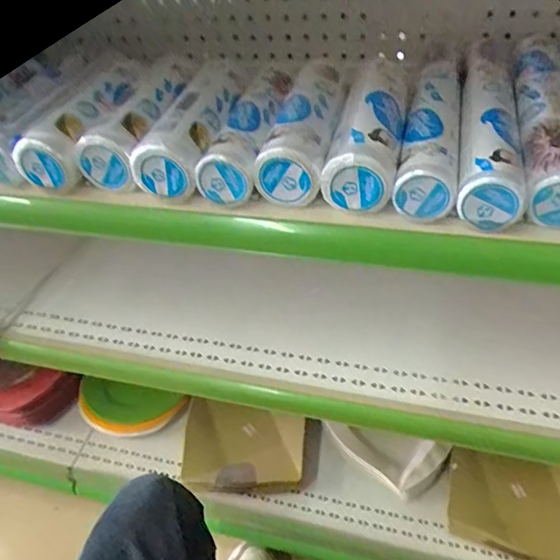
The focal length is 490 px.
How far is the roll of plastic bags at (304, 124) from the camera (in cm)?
46.1
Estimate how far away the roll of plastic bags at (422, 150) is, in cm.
44.7
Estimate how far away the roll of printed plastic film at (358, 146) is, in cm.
44.1
